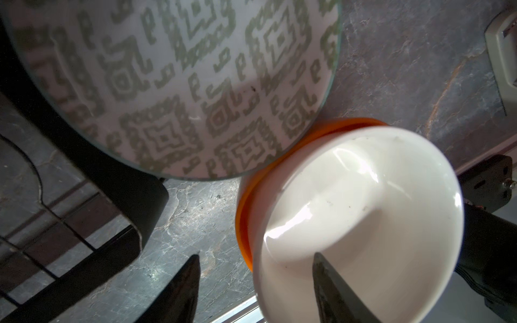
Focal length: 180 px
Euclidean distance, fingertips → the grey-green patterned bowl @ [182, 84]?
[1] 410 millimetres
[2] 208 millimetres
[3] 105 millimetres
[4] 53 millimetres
[3]
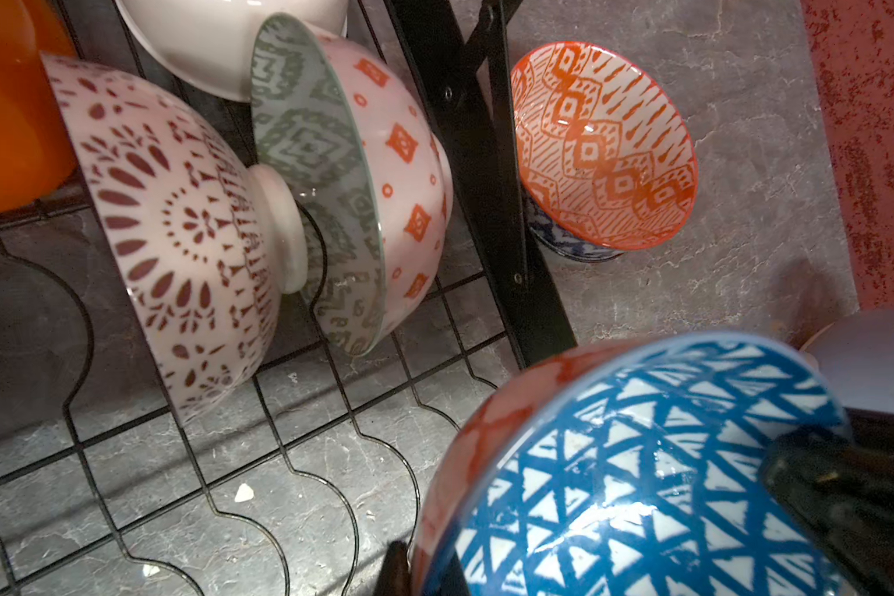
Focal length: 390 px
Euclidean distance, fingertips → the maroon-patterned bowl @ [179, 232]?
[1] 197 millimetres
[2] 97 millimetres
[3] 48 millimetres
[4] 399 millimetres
[2]
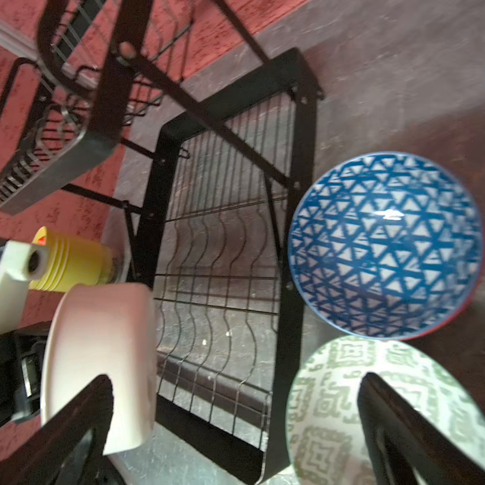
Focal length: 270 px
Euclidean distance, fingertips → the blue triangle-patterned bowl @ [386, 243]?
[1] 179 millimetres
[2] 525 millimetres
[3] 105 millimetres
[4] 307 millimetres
[1]
